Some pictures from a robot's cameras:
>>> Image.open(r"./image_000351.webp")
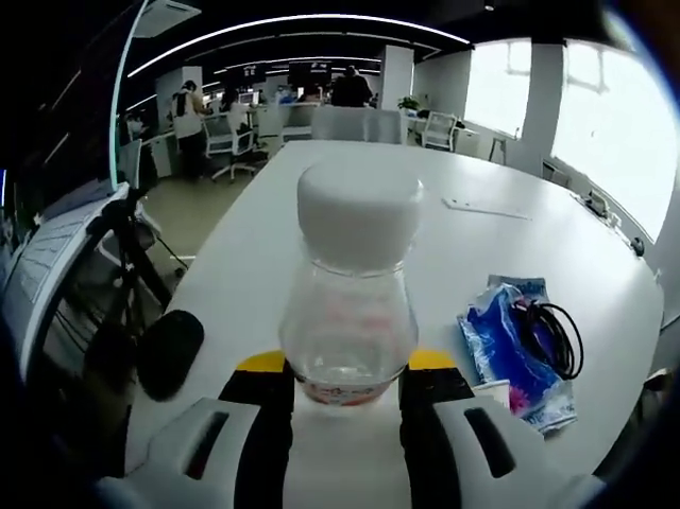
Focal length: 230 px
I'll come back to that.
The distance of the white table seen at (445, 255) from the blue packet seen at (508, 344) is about 0.176 m.
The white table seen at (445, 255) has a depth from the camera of 0.314 m.
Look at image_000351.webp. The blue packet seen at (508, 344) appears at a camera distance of 0.159 m.
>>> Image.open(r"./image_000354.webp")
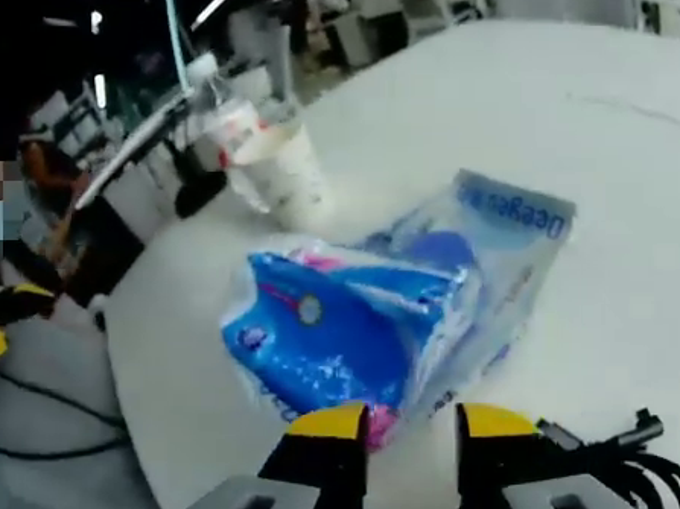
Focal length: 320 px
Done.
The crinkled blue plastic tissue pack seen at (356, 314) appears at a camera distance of 0.162 m.
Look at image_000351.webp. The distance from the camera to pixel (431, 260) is 0.302 m.
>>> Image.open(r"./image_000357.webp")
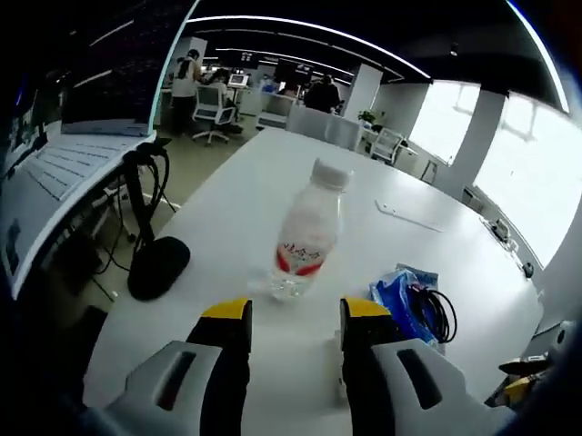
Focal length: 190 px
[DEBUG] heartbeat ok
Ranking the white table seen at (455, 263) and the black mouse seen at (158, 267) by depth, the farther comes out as the white table.
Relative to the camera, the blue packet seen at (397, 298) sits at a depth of 0.232 m.
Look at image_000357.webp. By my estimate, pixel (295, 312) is 0.219 m from the camera.
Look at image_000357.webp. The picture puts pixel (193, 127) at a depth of 2.508 m.
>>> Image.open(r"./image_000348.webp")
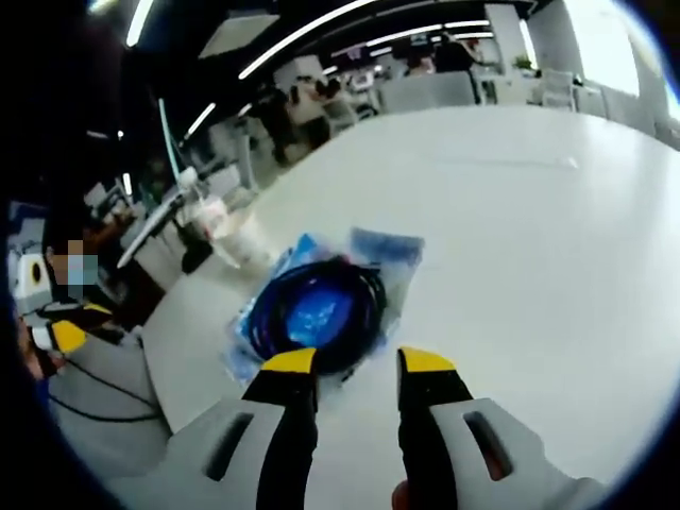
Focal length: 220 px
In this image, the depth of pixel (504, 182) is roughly 0.264 m.
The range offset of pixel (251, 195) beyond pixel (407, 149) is 0.985 m.
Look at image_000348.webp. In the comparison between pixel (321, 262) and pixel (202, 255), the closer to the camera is pixel (321, 262).
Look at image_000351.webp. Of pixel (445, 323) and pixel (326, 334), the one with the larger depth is pixel (445, 323).
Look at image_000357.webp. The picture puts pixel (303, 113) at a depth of 1.011 m.
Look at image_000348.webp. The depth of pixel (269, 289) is 0.206 m.
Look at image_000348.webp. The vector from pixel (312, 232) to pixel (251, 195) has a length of 1.335 m.
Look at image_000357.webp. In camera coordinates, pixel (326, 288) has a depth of 0.262 m.
